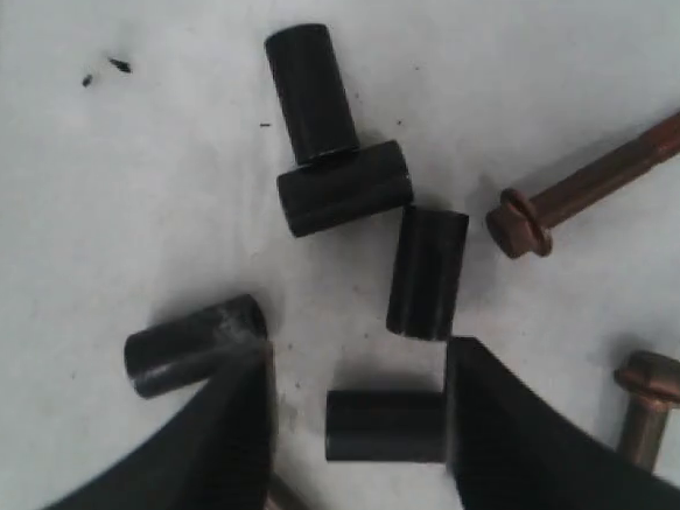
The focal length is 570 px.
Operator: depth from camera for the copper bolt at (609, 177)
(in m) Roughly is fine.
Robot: About 0.15 meters.
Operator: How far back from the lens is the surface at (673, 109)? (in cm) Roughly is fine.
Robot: Close to 16 centimeters.
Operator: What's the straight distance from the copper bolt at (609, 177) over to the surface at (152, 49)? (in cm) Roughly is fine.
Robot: Around 12 centimeters.
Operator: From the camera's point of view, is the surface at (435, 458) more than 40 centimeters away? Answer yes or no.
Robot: No.
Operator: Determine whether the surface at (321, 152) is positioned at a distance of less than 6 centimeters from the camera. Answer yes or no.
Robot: No.
